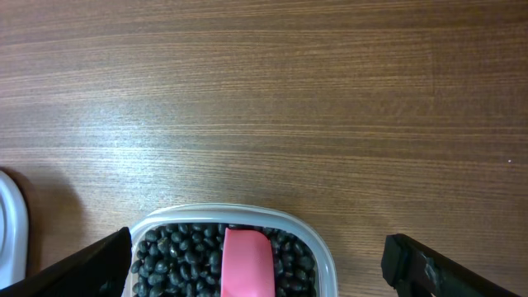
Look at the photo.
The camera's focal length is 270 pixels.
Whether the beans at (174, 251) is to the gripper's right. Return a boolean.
False

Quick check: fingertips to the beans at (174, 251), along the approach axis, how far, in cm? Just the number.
7.5

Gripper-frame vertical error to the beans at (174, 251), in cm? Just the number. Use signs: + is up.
-8.0

